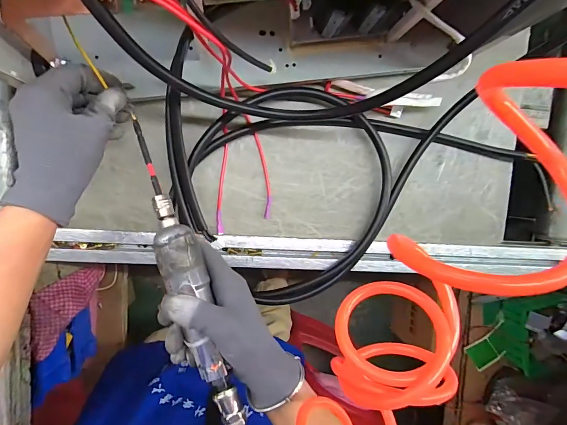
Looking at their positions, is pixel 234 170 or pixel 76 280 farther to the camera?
pixel 76 280

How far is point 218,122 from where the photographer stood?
396 millimetres

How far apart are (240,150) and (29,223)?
0.758 ft

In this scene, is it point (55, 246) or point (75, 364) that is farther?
point (75, 364)

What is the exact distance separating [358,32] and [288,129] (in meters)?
0.130

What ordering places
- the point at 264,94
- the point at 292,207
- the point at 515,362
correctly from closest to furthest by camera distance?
the point at 264,94 < the point at 292,207 < the point at 515,362

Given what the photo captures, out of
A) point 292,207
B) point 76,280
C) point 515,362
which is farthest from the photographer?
point 515,362

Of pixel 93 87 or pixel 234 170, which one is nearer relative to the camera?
pixel 93 87

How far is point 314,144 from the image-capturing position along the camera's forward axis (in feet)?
1.422

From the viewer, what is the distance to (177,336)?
1.037ft

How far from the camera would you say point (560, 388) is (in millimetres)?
940

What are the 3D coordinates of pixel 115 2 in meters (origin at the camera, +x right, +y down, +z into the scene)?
(-0.125, -0.156, 0.260)

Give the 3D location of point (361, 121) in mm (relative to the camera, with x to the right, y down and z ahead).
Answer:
(92, -109, 427)

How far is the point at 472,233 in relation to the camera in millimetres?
480

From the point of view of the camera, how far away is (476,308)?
918 millimetres

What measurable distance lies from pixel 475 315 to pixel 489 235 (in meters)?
0.532

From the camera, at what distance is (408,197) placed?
460 mm

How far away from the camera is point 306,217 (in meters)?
0.445

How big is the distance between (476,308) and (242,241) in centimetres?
76.1

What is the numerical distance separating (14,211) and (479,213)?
0.512 metres

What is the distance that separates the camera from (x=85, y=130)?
0.294 m

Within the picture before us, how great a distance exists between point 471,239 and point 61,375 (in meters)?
0.711

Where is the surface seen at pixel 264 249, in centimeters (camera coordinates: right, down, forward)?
(-2.4, 4.6, 44.1)
